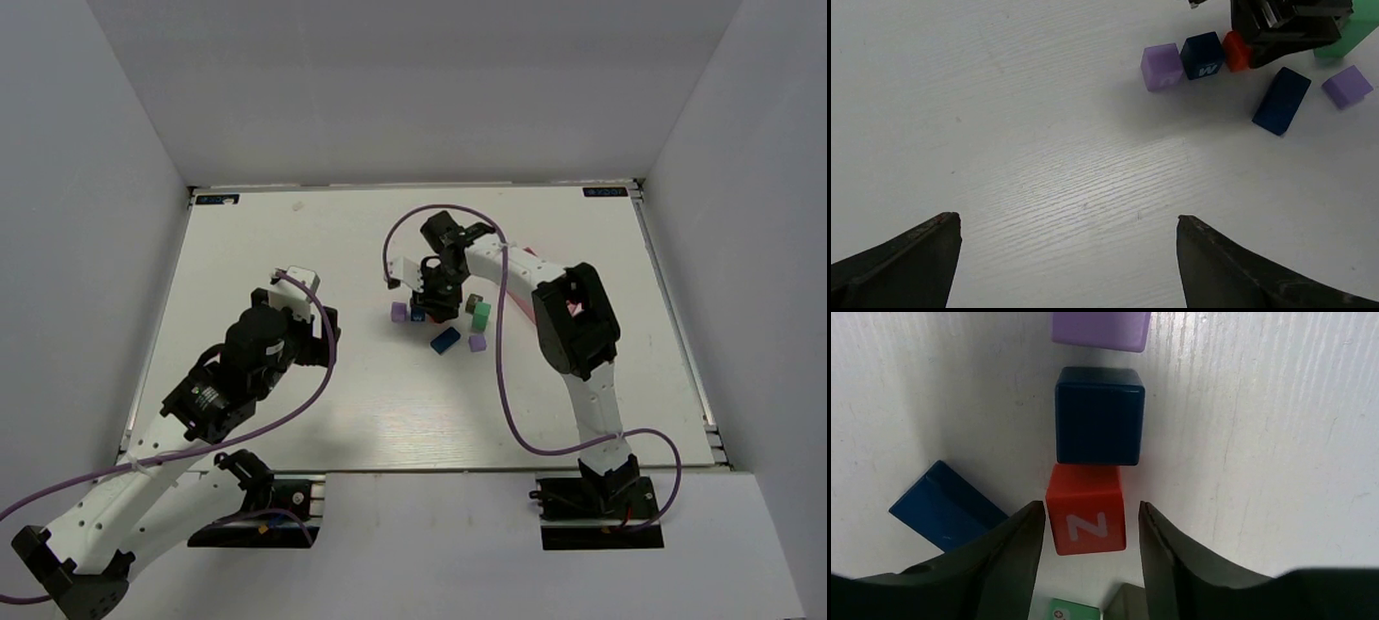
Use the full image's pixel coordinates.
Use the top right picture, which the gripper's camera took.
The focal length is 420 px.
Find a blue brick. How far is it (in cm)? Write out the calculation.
Pixel: (1281, 100)
Endpoints: (1267, 129), (1296, 72)
Span in the image = sqrt((1296 - 1267)^2 + (129 - 72)^2) = 64 px
Physical span ≈ 6.2 cm
Distance from the camera = focal length * physical span / span in the image = 420 * 6.2 / 64 = 40.7 cm
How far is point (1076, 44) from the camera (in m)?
0.417
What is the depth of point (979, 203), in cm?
37.6
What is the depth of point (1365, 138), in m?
0.387
